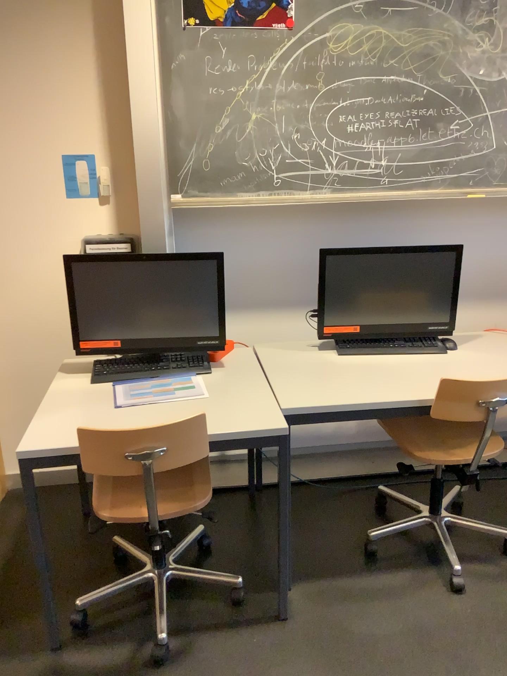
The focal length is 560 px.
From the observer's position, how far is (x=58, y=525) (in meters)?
2.41

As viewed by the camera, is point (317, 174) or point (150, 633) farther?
point (317, 174)

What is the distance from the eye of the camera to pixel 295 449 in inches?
111

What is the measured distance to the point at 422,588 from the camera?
6.64 ft

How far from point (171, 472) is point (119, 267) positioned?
77 centimetres

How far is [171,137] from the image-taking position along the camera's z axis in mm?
2205

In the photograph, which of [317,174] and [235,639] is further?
[317,174]

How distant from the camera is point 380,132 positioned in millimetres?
2285

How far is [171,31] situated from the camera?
2.09 m

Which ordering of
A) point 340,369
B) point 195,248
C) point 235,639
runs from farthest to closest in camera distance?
1. point 195,248
2. point 340,369
3. point 235,639

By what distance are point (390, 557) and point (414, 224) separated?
149cm

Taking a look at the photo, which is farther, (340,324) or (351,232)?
(351,232)

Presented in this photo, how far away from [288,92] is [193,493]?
60.7 inches

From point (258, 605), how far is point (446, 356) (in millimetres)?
1196

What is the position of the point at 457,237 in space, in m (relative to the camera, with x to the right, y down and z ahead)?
(0.98, -0.45, 2.71)

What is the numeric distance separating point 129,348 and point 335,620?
4.03 ft

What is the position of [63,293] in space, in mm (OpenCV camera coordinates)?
(-860, -170, 2557)

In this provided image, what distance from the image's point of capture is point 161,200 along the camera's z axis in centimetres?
224

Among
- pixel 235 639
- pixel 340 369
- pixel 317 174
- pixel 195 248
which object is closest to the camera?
pixel 235 639

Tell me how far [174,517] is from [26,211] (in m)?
1.43

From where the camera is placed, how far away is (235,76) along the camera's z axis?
2.16 m

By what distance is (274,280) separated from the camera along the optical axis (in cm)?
266

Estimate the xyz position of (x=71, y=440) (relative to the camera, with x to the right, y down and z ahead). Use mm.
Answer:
(-534, 326, 1659)
